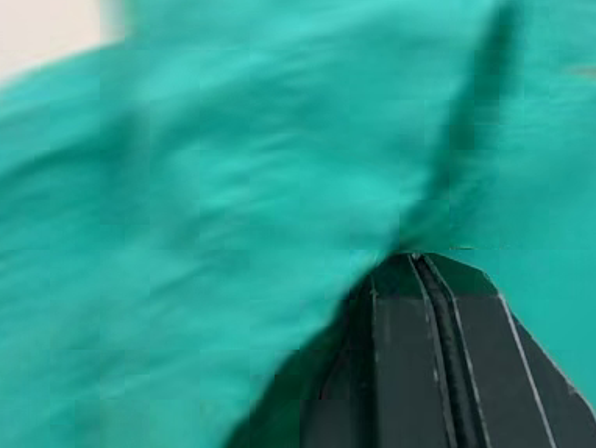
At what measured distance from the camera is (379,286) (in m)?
0.073

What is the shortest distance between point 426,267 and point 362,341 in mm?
14

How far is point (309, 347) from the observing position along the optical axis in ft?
0.237

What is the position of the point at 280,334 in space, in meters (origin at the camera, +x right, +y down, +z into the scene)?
(-0.002, 0.013, 0.073)

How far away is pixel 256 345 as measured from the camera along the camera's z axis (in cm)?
7.3

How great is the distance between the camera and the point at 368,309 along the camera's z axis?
0.071 m

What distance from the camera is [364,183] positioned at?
84mm

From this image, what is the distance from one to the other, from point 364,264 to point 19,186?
2.58 inches

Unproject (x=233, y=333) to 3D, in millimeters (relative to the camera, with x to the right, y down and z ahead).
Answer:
(-8, 13, 75)

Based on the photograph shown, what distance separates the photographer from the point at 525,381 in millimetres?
62

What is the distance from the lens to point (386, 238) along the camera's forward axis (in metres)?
0.078

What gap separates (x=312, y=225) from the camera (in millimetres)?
80

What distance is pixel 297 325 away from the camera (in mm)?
73

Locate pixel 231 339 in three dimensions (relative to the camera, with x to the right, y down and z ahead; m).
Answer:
(-0.008, 0.014, 0.074)
